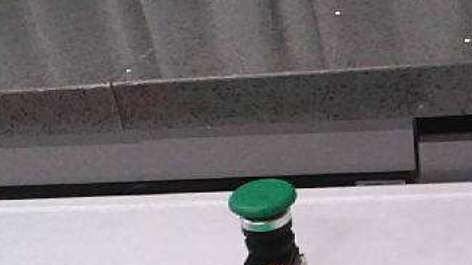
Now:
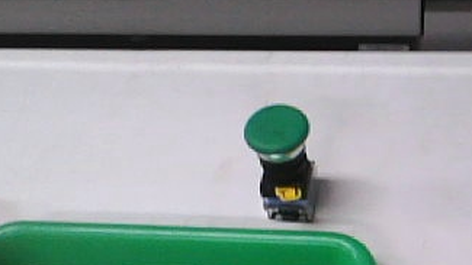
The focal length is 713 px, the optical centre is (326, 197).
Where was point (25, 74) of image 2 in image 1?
[24, 215]
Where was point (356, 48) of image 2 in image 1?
[353, 184]
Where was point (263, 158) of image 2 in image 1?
[247, 228]
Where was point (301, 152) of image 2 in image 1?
[288, 224]
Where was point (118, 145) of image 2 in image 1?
[103, 264]
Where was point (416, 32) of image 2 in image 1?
[411, 167]
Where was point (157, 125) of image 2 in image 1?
[146, 246]
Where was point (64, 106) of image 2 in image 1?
[56, 236]
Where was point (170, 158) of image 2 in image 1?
out of view
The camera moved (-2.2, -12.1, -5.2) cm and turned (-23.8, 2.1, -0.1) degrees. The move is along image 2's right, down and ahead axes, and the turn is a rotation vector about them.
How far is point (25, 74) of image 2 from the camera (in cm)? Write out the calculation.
Same point in image 1: (24, 215)
Lens distortion: small
Without the rotation = (24, 215) rotated by (23.8, -2.1, 0.1) degrees = (-34, -99)
Parallax in y = -99 − 74 = -173 px
Pixels from centre = -99 − 197 = -296 px
Depth = (focal length × move down − pixels from centre × move ahead) ÷ parallax = (713 × (-12.1) − (-296) × (-5.2)) ÷ (-173) = (-8627.3 − 1539.2) ÷ (-173) = -10166.5 ÷ (-173) = 58.8 cm
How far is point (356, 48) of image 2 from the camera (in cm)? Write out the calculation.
Same point in image 1: (353, 184)
Lens distortion: small
Without the rotation = (353, 184) rotated by (23.8, -2.1, 0.1) degrees = (328, -133)
Parallax in y = -133 − 48 = -181 px
Pixels from centre = -133 − 197 = -330 px
Depth = (focal length × move down − pixels from centre × move ahead) ÷ parallax = (713 × (-12.1) − (-330) × (-5.2)) ÷ (-181) = (-8627.3 − 1716) ÷ (-181) = -10343.3 ÷ (-181) = 57.1 cm
